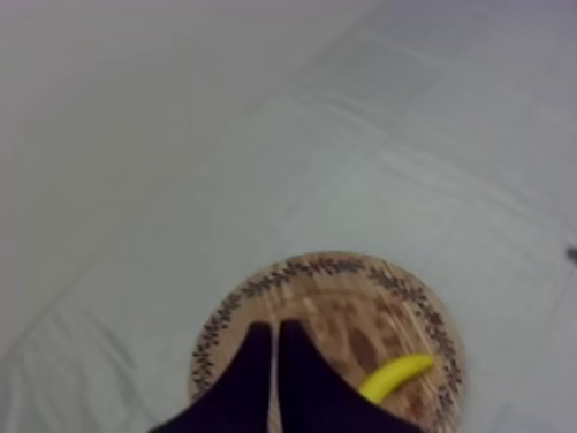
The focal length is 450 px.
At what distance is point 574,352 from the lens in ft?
1.442

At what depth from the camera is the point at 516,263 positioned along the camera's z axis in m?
0.517

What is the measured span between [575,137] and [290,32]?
49.9 cm

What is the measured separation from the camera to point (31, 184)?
1.607 feet

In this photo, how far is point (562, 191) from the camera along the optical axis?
55.6 cm

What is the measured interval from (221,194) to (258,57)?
22.7 centimetres

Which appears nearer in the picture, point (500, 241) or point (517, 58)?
point (500, 241)

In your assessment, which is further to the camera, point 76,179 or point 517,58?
point 517,58

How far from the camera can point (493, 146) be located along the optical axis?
618 millimetres

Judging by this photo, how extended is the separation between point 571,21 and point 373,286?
750 mm

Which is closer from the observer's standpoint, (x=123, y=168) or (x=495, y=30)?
(x=123, y=168)

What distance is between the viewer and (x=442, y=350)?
47.3 cm

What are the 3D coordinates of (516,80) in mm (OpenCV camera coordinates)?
(403, -239, 684)

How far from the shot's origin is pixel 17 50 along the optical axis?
403mm

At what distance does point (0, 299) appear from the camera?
1.689ft

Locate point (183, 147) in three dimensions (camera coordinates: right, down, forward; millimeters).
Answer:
(-157, -104, 655)

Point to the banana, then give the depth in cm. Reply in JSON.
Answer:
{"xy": [396, 375], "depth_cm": 44.3}

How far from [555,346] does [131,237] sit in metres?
0.598

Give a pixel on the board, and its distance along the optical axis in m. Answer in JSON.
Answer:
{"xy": [338, 302], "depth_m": 0.536}
